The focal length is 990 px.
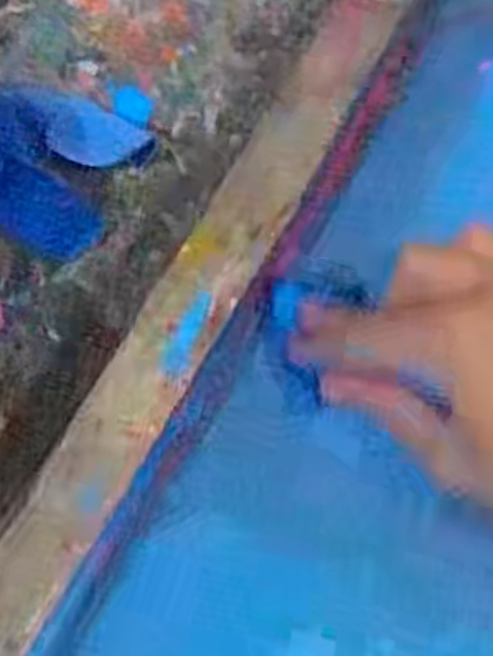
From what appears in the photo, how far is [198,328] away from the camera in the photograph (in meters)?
0.389

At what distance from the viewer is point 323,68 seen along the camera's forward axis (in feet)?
1.446

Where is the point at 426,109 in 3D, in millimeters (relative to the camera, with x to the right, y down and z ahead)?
(87, -107, 490)

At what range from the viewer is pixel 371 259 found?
44.9 centimetres

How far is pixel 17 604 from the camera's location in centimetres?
34.1

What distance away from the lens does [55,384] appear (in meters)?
0.446

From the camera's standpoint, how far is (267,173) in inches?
16.47

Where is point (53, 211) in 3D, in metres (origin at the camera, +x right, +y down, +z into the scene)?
(-0.093, -0.056, 0.467)

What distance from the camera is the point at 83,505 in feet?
1.170

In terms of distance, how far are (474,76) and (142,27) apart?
0.172 m

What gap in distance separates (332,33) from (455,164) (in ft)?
0.291

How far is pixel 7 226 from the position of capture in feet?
1.522

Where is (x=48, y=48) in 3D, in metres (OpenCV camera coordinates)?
(-0.104, -0.148, 0.505)

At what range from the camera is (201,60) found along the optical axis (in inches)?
19.99

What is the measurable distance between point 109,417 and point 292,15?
0.259 metres

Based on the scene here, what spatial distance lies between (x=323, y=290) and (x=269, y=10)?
173mm

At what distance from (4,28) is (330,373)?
25.8 cm
